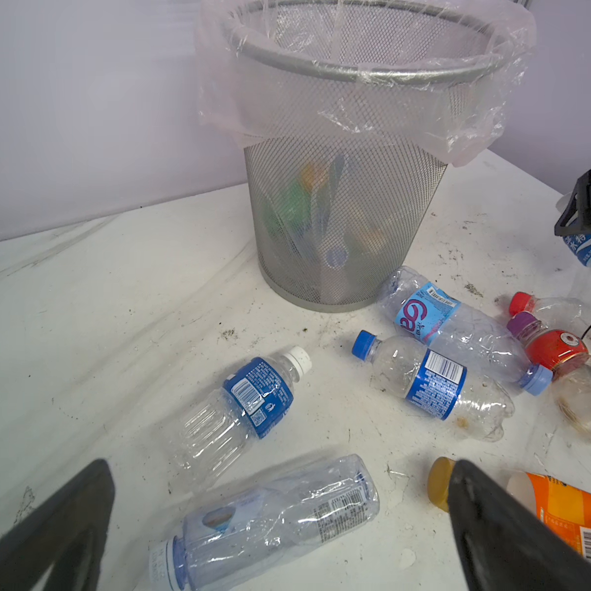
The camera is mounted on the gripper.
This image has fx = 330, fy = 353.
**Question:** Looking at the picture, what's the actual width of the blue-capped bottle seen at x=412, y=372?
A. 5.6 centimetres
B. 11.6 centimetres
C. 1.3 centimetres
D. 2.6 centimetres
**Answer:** A

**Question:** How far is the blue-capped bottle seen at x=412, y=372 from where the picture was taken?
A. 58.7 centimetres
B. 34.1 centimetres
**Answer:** B

